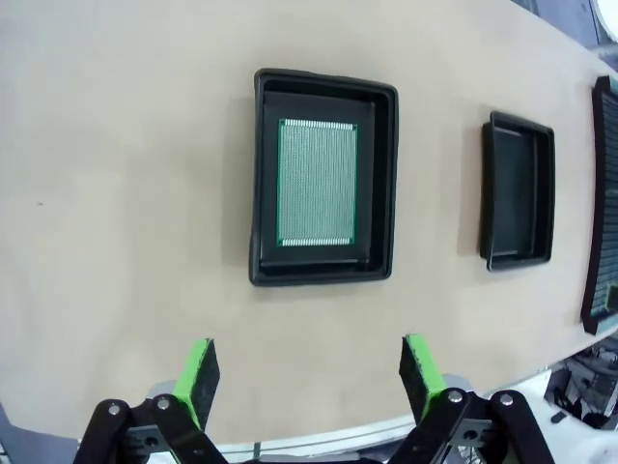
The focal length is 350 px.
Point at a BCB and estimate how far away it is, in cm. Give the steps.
Position in the image: (318, 182)
Edges: (315, 245), (318, 121)
Size in the image = √((318 - 315)² + (245 - 121)²) = 124 px
Physical size ≈ 12.2 cm
Distance from the camera = focal length · physical size / size in the image = 350 · 12.2 / 124 = 34.4 cm
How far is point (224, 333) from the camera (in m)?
0.331
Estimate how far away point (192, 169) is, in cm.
30.1
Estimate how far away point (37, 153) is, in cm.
25.3
